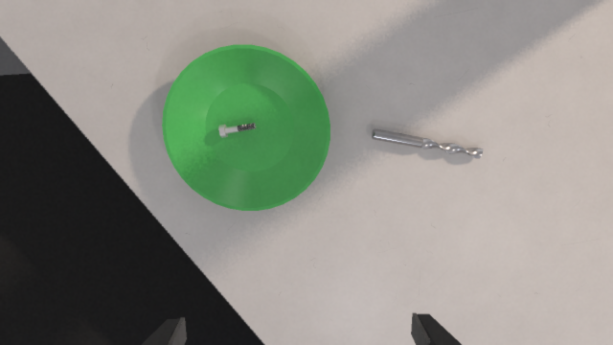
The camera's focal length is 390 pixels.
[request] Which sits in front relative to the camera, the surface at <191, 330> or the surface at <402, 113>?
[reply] Checking the surface at <191, 330> against the surface at <402, 113>, the one with less depth is the surface at <402, 113>.
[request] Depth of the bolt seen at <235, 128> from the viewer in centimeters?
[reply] The distance between the lens and the bolt seen at <235, 128> is 33.8 centimeters.
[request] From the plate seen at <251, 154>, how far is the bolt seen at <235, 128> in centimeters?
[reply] The distance of the plate seen at <251, 154> from the bolt seen at <235, 128> is about 2.9 centimeters.
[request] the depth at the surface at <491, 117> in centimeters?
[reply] Relative to the camera, the surface at <491, 117> sits at a depth of 34.6 centimeters.
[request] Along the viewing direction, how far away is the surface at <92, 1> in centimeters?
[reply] The surface at <92, 1> sits 32.1 centimeters from the camera.
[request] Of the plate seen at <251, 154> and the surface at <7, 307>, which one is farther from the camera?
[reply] Between the surface at <7, 307> and the plate seen at <251, 154>, the one lying at greater depth is the surface at <7, 307>.
